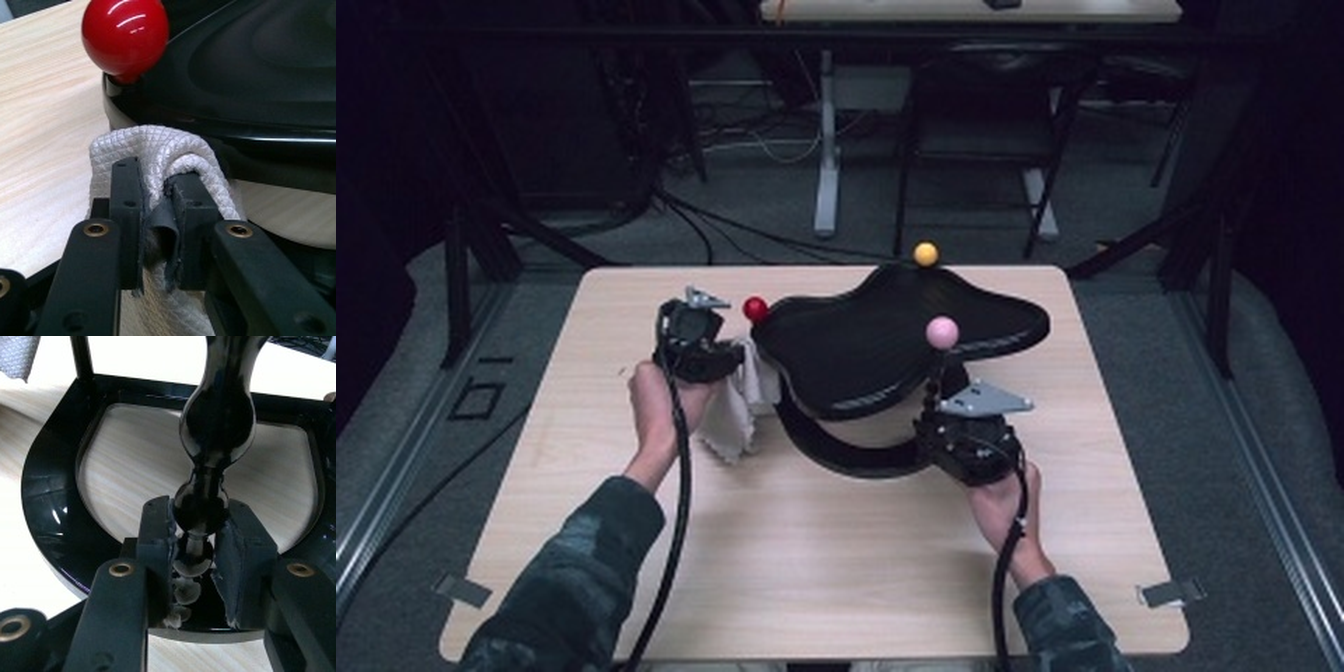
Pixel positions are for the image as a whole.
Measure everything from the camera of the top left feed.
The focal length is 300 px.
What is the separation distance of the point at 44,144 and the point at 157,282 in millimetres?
186

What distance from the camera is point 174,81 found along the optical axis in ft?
0.46

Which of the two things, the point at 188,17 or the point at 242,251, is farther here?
the point at 188,17

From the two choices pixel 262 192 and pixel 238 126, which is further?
pixel 262 192

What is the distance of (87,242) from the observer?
0.211 feet

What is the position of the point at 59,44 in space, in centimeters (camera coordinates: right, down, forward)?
(-10.9, -12.5, 29.2)

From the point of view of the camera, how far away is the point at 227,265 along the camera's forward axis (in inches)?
2.62

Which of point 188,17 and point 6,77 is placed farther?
point 6,77

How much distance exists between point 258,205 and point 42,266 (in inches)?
6.30

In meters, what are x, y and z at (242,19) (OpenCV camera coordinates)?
(0.038, -0.077, 0.164)

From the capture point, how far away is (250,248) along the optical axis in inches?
2.68

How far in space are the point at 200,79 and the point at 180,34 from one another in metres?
0.04

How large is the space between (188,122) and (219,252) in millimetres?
46

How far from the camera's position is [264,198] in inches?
9.40

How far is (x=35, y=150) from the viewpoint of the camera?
234 mm

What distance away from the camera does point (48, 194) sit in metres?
0.22

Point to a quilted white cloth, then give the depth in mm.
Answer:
(155, 149), 99 mm

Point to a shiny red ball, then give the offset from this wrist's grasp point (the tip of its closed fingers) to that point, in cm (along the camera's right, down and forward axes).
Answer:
(125, 31), offset (-0.8, -5.3, -1.2)

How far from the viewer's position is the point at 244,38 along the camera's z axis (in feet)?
0.50
